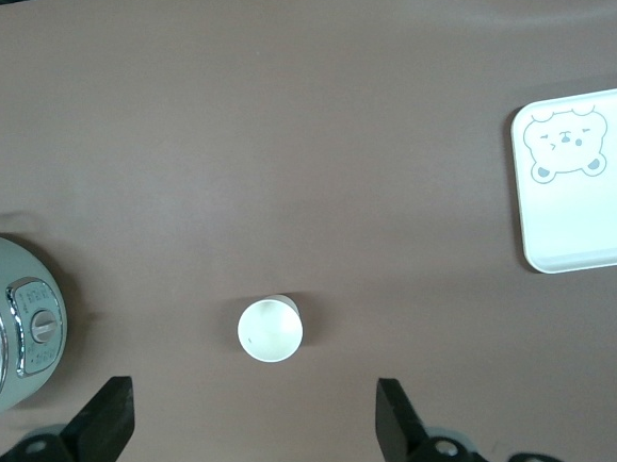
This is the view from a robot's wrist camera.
- does the gripper's pointing line pass within 1in of the white cup located at (271, 329)
Reply YES or NO.
- NO.
- Along the gripper's forward direction, how far do the fingertips have left to the white cup located at (271, 329) (inches)?
- 13.8in.
